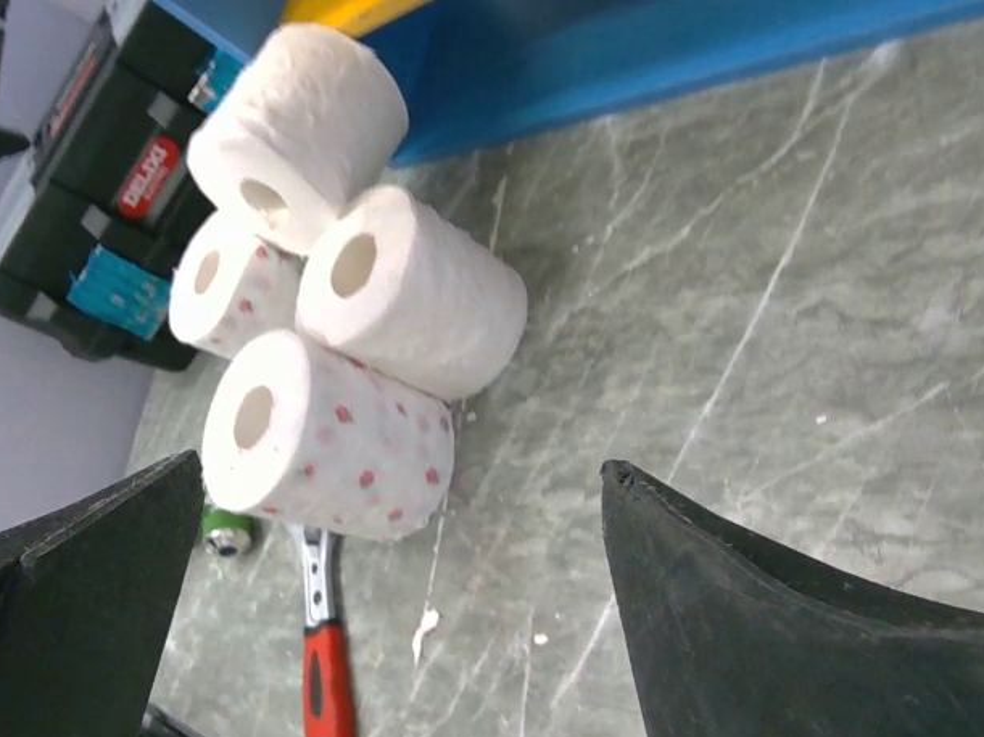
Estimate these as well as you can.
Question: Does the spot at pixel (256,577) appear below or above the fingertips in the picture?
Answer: below

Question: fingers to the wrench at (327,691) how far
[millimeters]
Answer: about 340 mm

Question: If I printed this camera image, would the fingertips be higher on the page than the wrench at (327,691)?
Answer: yes

